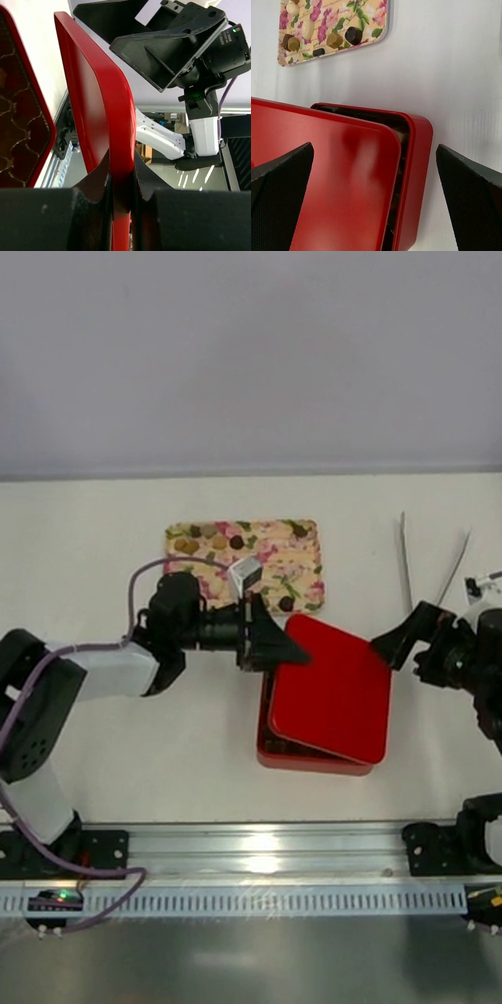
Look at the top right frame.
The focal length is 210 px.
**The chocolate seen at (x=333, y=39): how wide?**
2.6 centimeters.

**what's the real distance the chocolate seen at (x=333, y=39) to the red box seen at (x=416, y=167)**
25.9 centimeters.

